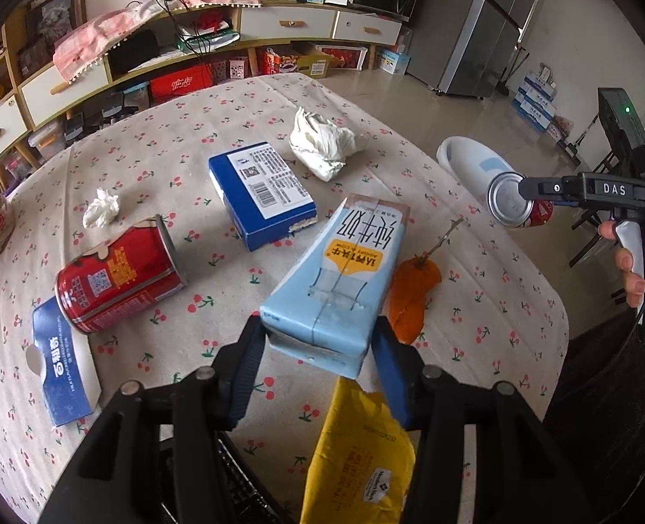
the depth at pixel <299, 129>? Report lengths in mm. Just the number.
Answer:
212
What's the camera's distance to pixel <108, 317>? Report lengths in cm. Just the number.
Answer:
11.6
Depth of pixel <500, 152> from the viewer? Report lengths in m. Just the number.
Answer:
1.081
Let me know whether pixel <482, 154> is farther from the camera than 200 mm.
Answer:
Yes
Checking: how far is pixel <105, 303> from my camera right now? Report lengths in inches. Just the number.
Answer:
4.3
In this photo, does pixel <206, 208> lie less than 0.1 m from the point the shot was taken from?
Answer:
No
